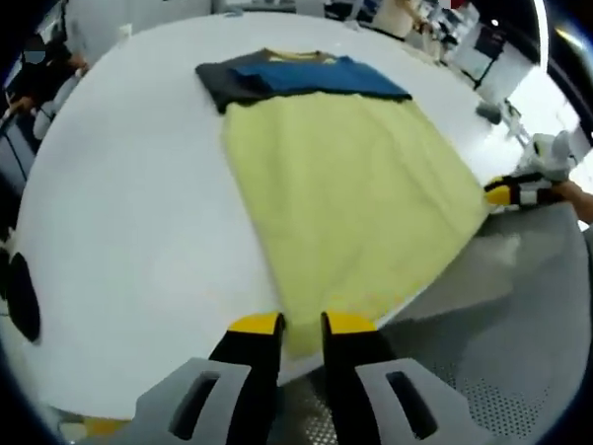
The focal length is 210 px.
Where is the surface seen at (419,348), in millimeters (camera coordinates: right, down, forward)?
(105, 109, 133)

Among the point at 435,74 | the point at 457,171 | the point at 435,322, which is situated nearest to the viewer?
the point at 435,322

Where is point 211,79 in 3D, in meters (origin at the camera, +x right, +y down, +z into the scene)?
(-0.119, -0.196, 0.224)

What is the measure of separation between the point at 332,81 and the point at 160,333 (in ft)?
1.201

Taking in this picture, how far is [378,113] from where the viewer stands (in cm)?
26.0

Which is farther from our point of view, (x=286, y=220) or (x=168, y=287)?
(x=286, y=220)

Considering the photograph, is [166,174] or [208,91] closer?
[166,174]

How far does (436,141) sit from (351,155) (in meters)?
0.198

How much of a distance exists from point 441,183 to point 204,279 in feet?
0.935

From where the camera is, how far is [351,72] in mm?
305

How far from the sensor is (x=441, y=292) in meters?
0.160

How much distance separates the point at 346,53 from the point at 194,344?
2.025ft

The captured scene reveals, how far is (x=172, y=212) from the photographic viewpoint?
14.6 centimetres

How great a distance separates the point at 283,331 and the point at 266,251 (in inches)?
2.24

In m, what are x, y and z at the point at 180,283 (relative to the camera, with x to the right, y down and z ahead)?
(-0.081, 0.043, 0.126)

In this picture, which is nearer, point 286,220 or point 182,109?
point 286,220

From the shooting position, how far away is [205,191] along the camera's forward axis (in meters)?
0.160

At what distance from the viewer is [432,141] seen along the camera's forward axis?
26.9cm

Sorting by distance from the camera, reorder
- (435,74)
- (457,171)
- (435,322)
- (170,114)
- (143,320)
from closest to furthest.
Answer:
1. (143,320)
2. (435,322)
3. (170,114)
4. (457,171)
5. (435,74)

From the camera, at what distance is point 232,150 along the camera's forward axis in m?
0.179

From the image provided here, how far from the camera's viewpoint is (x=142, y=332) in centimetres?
10.4

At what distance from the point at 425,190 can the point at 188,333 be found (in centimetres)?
26.7

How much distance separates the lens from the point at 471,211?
0.220 meters
